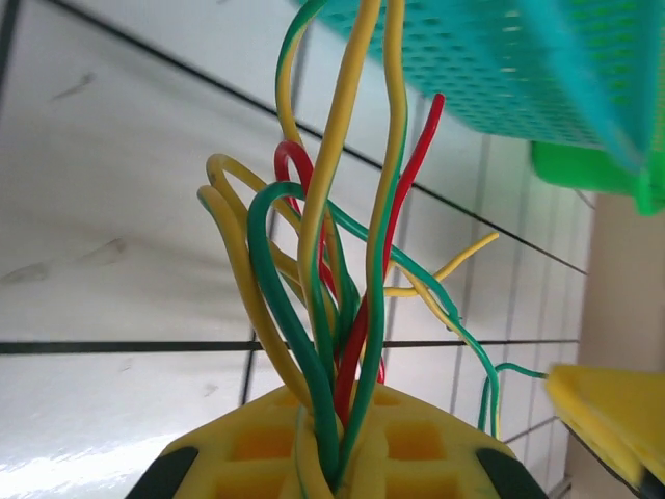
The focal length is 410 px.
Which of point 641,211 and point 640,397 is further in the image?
point 641,211

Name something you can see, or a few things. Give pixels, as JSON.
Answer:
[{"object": "tangled cables", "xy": [343, 261]}]

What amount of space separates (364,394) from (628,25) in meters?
0.32

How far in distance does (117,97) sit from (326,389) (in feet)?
0.39

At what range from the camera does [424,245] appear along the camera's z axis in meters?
0.27

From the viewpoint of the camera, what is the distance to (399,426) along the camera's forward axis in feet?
0.23

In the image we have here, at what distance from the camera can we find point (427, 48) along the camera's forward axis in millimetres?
178

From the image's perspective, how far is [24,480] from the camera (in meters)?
0.12

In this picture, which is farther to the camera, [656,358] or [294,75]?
[656,358]

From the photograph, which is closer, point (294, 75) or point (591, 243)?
point (294, 75)

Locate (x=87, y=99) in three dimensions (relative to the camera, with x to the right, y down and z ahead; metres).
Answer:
(-0.075, -0.047, 0.125)

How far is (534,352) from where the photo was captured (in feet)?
1.50

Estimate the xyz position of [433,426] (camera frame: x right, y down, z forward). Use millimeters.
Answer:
(18, 30, 71)

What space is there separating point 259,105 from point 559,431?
59.6cm

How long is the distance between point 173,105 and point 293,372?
11.7 cm

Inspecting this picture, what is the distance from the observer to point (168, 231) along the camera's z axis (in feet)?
0.48

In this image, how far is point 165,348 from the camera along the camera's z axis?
0.15 m

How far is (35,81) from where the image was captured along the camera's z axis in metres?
0.12
